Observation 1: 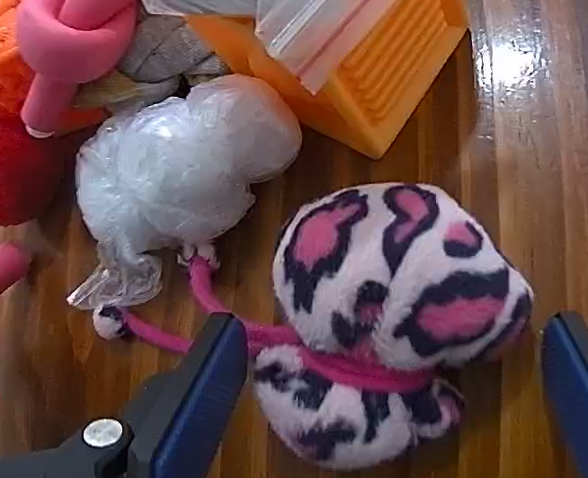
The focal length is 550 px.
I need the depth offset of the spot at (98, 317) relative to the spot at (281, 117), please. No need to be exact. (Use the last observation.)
Around 3 centimetres

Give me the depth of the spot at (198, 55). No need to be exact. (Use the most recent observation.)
Around 15 centimetres

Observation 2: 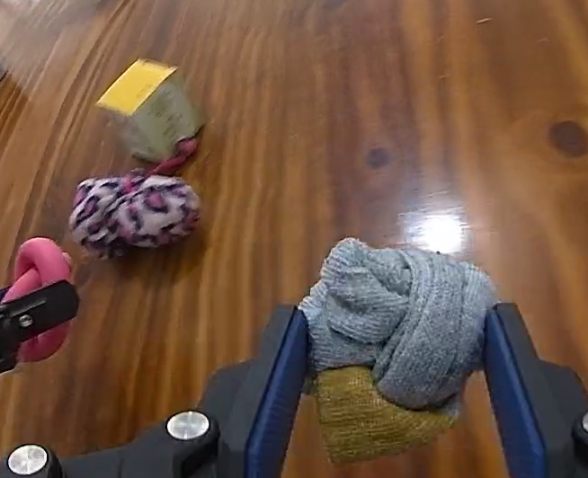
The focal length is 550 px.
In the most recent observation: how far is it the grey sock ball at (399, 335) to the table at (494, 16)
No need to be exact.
Around 32 centimetres

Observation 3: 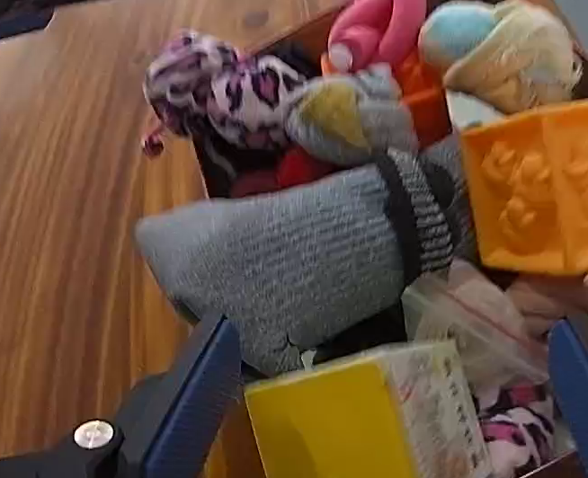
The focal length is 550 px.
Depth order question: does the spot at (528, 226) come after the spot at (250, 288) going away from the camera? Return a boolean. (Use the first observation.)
False

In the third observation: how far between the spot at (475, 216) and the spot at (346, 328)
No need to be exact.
Around 6 centimetres

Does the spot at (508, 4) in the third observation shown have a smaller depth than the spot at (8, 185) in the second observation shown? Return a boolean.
True

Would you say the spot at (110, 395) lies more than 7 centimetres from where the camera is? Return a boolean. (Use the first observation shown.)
True

